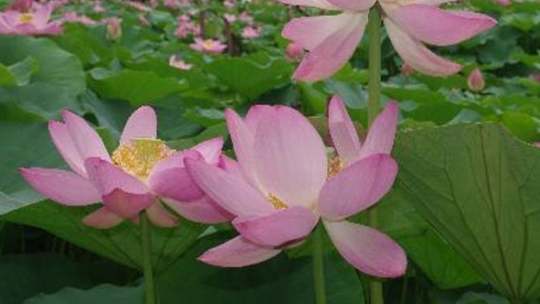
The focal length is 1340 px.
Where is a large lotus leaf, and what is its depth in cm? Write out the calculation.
Location: (108, 238)
Edges: (2, 216), (187, 249)
Apparent size = √((187 − 2)² + (249 − 216)²) = 188 px
True size ≈ 15.6 cm
Distance from the camera = focal length × true size ÷ apparent size = 1340 × 15.6 ÷ 188 = 111.2 cm
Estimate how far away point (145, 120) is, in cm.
112.1
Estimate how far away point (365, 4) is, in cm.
110.8
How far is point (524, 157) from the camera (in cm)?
110.7
